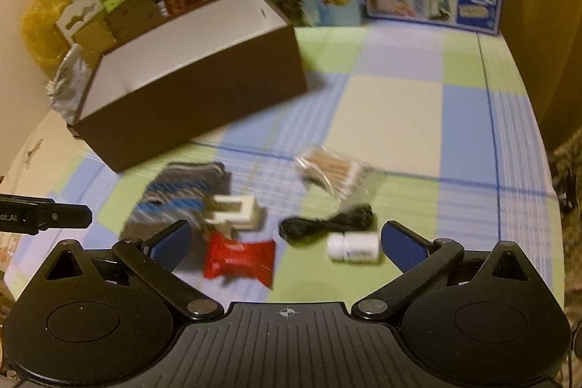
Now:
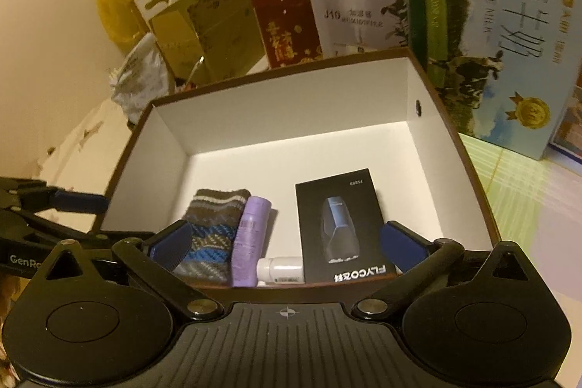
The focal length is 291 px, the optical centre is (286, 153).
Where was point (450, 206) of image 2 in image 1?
hidden
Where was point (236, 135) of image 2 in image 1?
[158, 65]
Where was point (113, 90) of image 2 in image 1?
[51, 98]
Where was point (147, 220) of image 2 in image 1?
hidden
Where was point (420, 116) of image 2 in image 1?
[266, 19]
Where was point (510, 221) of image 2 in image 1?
[339, 54]
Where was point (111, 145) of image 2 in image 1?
[55, 152]
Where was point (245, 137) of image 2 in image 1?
[163, 66]
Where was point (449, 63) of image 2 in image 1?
out of view
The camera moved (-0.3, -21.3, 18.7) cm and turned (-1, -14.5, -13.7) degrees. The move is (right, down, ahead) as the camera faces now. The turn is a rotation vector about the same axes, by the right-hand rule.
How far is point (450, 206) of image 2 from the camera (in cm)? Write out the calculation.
In image 1: hidden, so can't triangulate
Depth ~ 23.4 cm
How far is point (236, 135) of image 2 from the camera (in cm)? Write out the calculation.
In image 1: (158, 65)
Lens distortion: too large to triangulate
Depth ~ 40.8 cm
